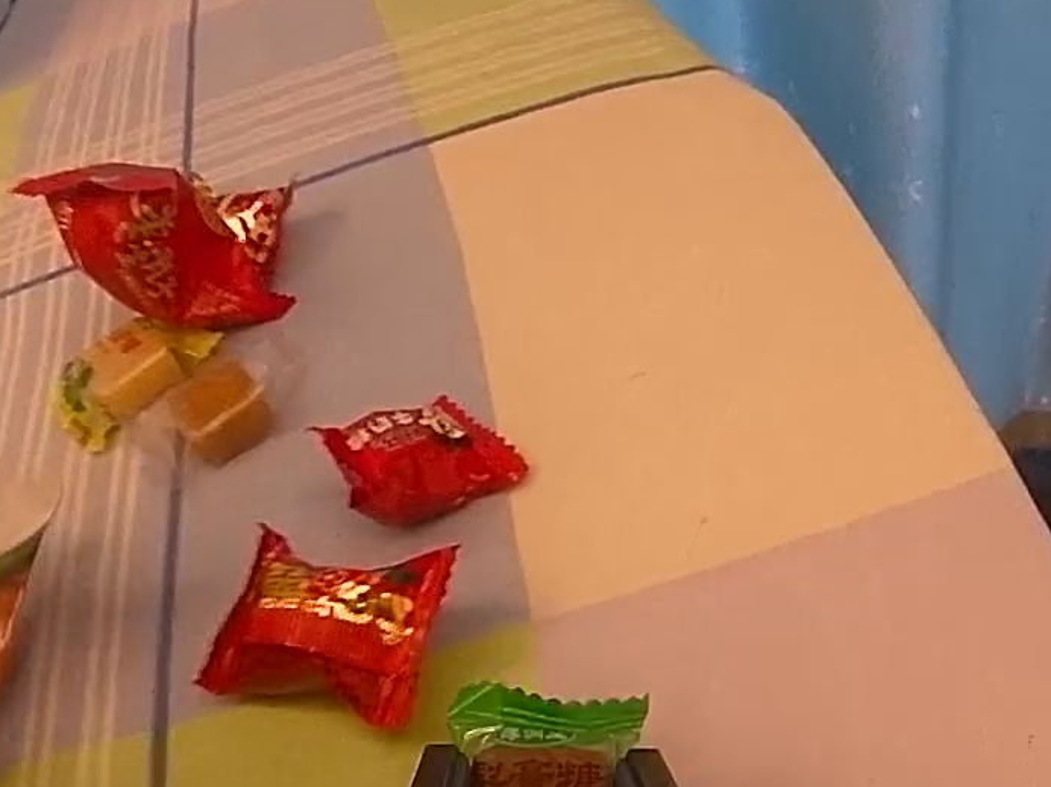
In photo terms, if a rope tied to the red crinkled snack bag at (184, 252) is pulled rightwards, does the red crinkled snack bag at (184, 252) move toward the centre or away from the centre?
Toward the centre

The red crinkled snack bag at (184, 252) would vanish from the frame earliest under a pan in which direction, left or right?
Right

